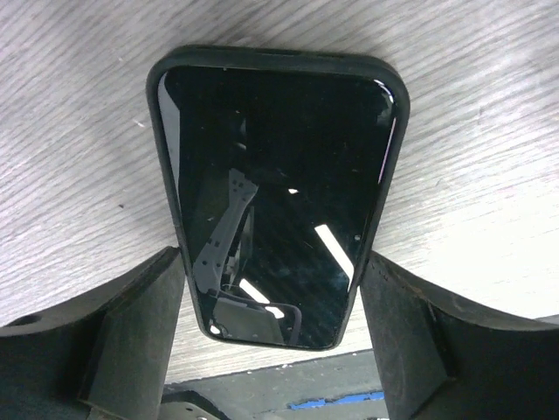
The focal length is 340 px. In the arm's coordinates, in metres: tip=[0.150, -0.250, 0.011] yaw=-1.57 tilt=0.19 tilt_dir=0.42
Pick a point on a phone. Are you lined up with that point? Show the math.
Phone: at (278, 142)
Spot straight below the gripper: (272, 253)
Error right in the image ≈ 0.003 m
Error up in the image ≈ 0.060 m
Image right, in the arm's axes = (cos(yaw), sin(yaw)) = (cos(-1.57), sin(-1.57)) = (0.001, -1.000)
Image up, in the arm's axes = (-sin(yaw), cos(yaw)) = (1.000, 0.001)
Move = error right · image right + error up · image up = 0.003 · (0.001, -1.000) + 0.060 · (1.000, 0.001) = (0.060, -0.003) m
Target = tip + move = (0.150, -0.250) + (0.060, -0.003) = (0.210, -0.253) m
Length of the move = √(0.060² + (-0.003)²) = 0.060 m
Lined up (within 0.02 m)? 0.060 ≥ 0.02, so no
